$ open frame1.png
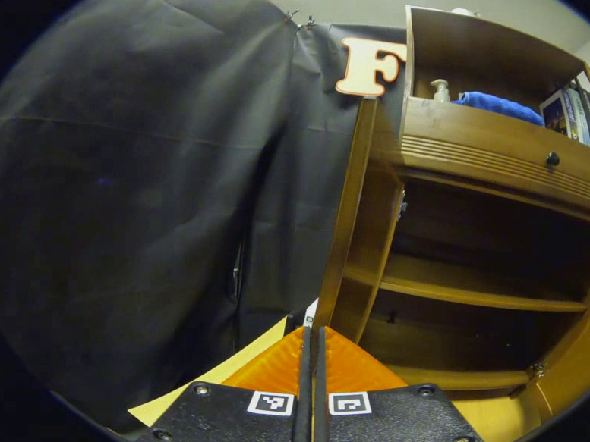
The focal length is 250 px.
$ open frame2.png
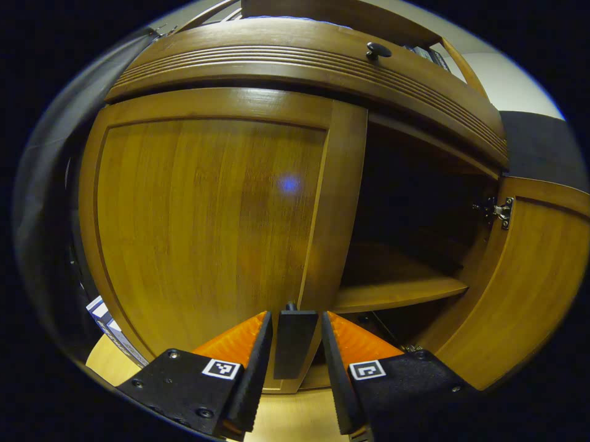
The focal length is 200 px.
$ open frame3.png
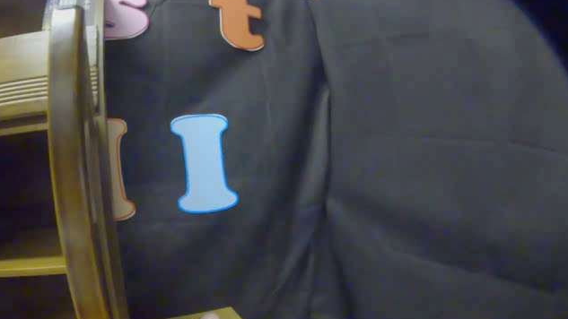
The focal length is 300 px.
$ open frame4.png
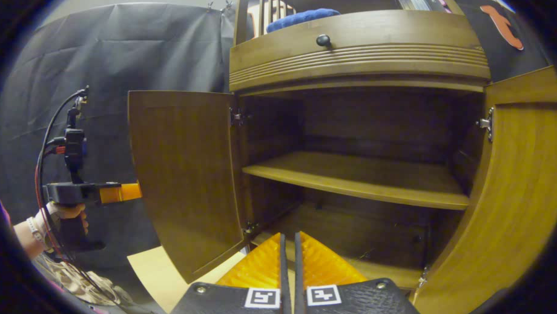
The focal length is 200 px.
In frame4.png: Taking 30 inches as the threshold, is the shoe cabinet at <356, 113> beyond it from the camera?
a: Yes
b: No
b
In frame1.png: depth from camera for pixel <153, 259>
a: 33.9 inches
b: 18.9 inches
b
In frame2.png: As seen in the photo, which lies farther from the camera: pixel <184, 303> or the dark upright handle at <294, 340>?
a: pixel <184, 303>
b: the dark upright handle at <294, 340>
a
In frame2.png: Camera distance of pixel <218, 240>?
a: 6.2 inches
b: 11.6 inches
a
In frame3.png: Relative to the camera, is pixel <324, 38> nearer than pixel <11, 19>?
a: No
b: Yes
a
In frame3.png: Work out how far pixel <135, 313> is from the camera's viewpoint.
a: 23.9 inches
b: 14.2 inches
a
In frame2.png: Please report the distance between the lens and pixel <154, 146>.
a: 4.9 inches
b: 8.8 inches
a
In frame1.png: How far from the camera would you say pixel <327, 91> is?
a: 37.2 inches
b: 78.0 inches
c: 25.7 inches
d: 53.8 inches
c
